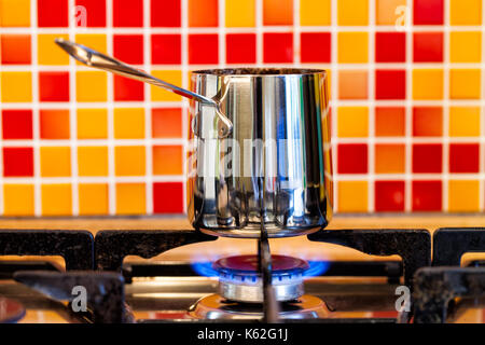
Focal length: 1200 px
> How far off is pixel <469, 1> from whoever took this picture, in metres? Answer in JSON.
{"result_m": 0.941}
> Which is farther away in this picture, the pot rim or the pot handle at <139, 76>? Answer in JSON.
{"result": "pot rim"}
> What is the distance between the camera and the burner cap at <251, 280>, in metres? Answer in JSON.
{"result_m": 0.748}
> is the camera less than 1.4m away from pixel <318, 60>
Answer in JSON.
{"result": true}
> How far is the gas stove burner at <257, 309> from where the picture was taken, in metres? Answer in JSON.
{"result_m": 0.741}
> Could you estimate how far the metal saucepan is from the camera, in metres? Answer in JSON.
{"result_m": 0.758}
